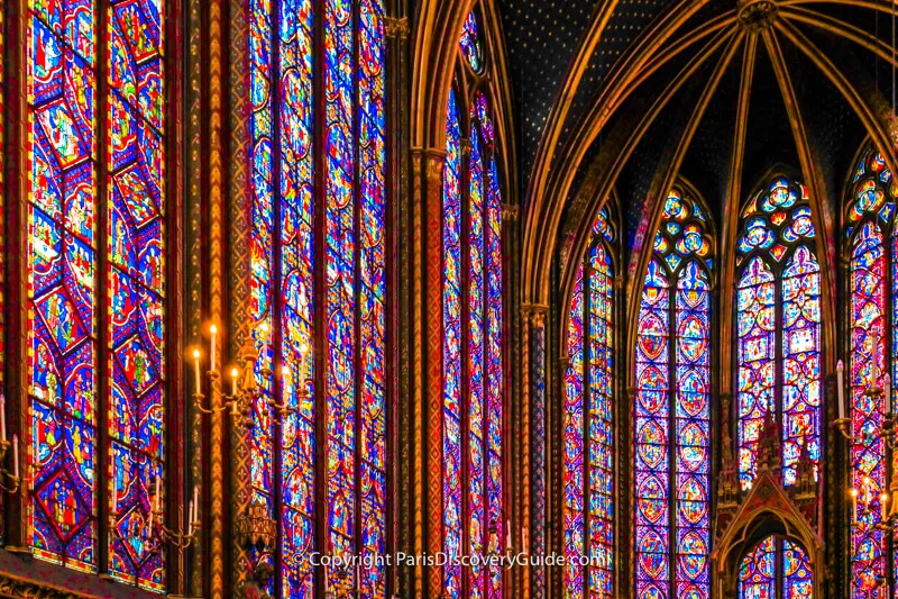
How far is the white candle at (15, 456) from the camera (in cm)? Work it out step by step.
Edge pixels: (15, 434), (16, 478)
Physical size ~ 32.0 cm
Size in the image = sqrt((16 - 15)**2 + (478 - 434)**2) = 44 px
Focal length ~ 1820 px
Distance = focal length * physical size / size in the image = 1820 * 32.0 / 44 = 1323.6 cm
